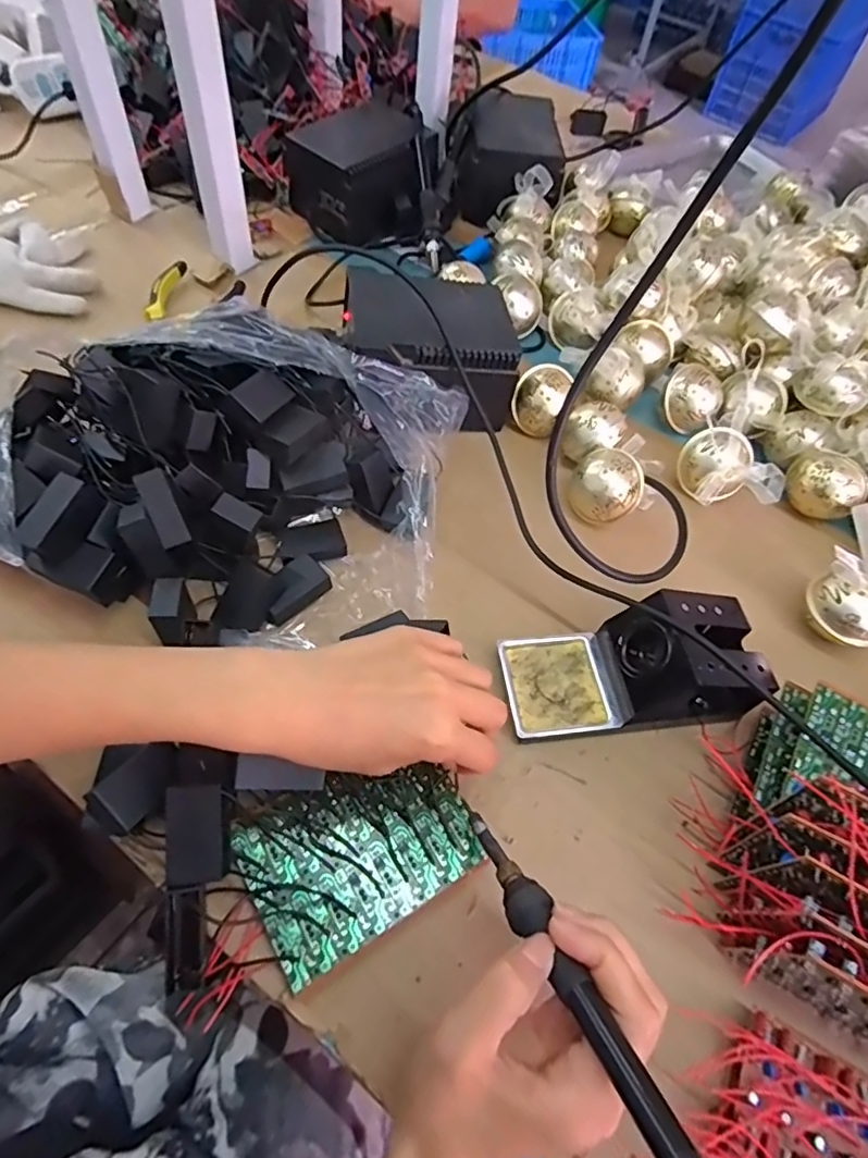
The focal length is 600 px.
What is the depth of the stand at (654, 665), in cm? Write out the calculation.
Edge pixels: (504, 689), (766, 663)
Physical size ≈ 17.1 cm
Apparent size = √((766 - 504)² + (689 - 663)²) = 263 px
Depth = focal length × physical size / apparent size = 600 × 17.1 / 263 = 39.0 cm
